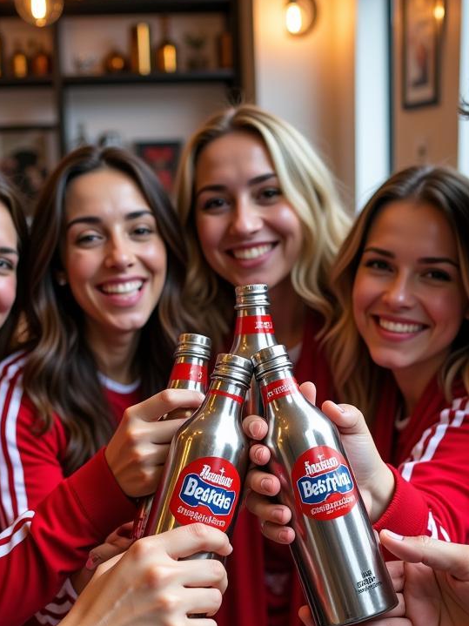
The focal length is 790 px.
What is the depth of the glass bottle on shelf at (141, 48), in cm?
466.8
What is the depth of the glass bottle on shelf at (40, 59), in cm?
468.0
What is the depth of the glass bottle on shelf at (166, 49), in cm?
469.5
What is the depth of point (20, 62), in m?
4.645
